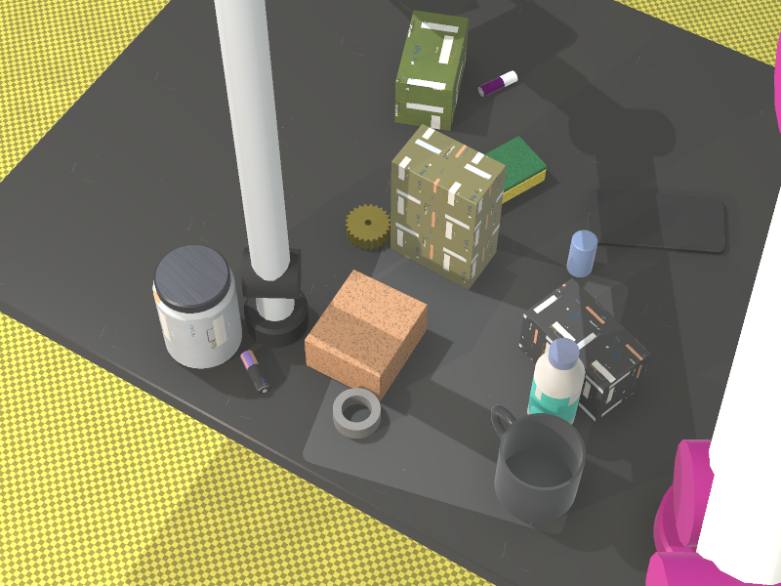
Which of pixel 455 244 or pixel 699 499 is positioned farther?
pixel 455 244

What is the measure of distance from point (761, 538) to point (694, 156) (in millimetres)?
859

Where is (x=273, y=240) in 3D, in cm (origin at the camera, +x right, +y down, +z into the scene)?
(-11.6, -5.2, 142.2)

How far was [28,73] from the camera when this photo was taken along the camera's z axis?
2.634m

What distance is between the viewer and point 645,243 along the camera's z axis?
5.385 ft

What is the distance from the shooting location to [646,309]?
1603 millimetres

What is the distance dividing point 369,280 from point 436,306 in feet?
0.304

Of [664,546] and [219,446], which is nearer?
[664,546]

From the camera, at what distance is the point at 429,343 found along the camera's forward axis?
1576mm

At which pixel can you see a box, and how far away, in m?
(445, 205), 1.513 m

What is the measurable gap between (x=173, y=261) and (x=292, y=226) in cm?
21.5

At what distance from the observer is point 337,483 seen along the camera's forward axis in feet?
4.866

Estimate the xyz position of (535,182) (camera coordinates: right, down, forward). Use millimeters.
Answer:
(170, -130, 1688)

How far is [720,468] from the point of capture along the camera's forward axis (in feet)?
3.188

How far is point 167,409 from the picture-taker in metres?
2.255

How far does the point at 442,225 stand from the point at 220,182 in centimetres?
30.4

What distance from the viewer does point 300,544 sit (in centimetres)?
213.3

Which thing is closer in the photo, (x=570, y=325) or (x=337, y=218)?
(x=570, y=325)
